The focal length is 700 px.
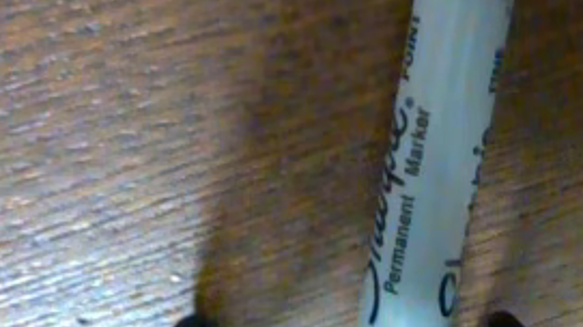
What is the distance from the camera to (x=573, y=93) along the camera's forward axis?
86mm

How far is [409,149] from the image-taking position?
80 millimetres

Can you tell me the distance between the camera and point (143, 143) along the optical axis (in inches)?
3.63

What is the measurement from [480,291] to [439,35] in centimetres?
3.9

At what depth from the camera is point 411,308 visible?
0.279ft

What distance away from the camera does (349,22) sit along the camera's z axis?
85mm

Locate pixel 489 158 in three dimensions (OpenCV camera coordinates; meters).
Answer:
(0.026, -0.001, 0.090)

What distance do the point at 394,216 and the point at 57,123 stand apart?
0.044 metres

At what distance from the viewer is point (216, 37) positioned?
0.087 m

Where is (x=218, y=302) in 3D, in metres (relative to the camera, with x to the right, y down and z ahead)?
(-0.010, 0.019, 0.100)

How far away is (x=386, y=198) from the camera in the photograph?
0.084 meters

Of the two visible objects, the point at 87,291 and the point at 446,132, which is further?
the point at 87,291

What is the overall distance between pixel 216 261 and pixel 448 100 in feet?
0.130

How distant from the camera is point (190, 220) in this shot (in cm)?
9.6

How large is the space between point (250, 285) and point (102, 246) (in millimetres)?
21

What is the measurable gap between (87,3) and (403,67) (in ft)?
0.130

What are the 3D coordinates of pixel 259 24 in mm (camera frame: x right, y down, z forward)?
(-4, -17, 86)

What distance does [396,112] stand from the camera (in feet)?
0.270

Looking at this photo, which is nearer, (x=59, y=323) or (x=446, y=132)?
(x=446, y=132)
